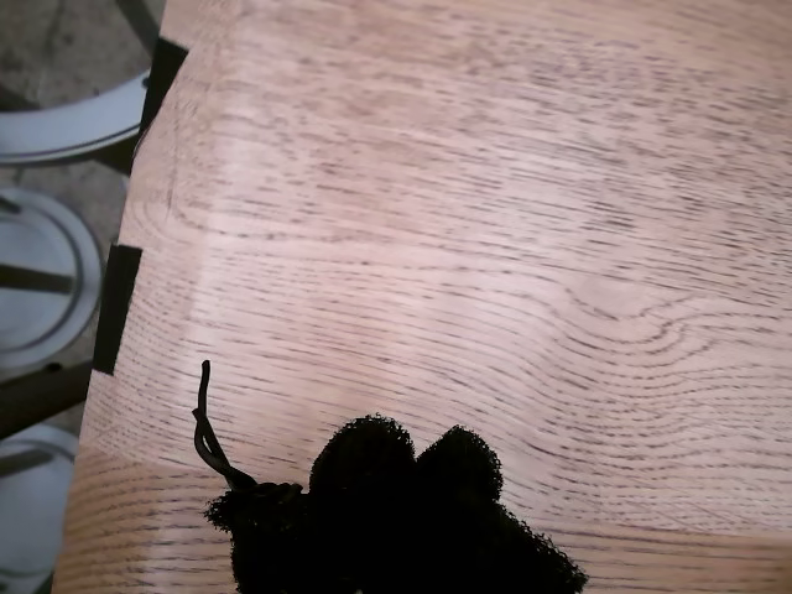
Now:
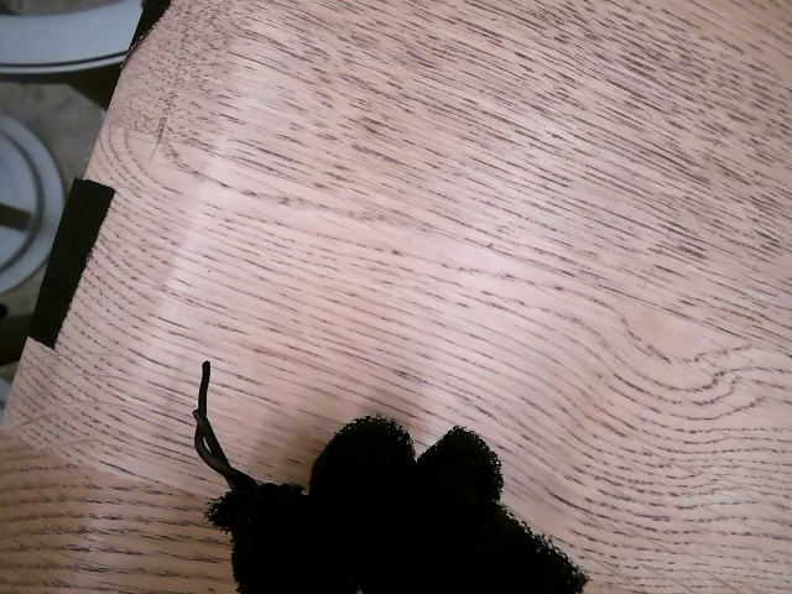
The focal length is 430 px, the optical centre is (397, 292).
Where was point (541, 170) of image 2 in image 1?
[473, 178]
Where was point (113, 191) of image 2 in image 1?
[141, 250]
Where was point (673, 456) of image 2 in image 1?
[636, 401]
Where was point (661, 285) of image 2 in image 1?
[597, 255]
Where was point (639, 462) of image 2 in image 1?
[604, 409]
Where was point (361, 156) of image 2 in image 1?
[325, 192]
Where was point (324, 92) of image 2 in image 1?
[288, 149]
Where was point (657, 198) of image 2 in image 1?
[580, 184]
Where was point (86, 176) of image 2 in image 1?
[118, 242]
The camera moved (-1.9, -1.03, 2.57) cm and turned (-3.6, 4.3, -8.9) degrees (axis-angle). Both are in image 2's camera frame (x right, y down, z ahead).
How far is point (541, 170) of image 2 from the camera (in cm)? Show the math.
In image 1: (473, 178)
Lens distortion: small
Corrected for the turn = (473, 178) rotated by (3.6, -4.3, 8.9) degrees = (460, 161)
Shift in x = 460 - 541 = -81 px
Pixels from centre = 460 - 397 = 63 px
Depth = (focal length × move right - pixels from centre × move ahead) / shift = (430 × (-1.9) - 63 × 2.57) / (-81) = (-817 - 161.91) / (-81) = -978.91 / (-81) = 12.1 cm
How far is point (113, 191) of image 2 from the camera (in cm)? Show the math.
In image 1: (141, 250)
Lens distortion: small
Corrected for the turn = (141, 250) rotated by (3.6, -4.3, 8.9) degrees = (105, 176)
Shift in y = 176 - 191 = -15 px
Pixels from centre = 176 - 292 = -116 px
Depth = (focal length × move down - pixels from centre × move ahead) / shift = (430 × (-1.03) - (-116) × 2.57) / (-15) = (-442.9 - (-298.12)) / (-15) = -144.78 / (-15) = 9.7 cm
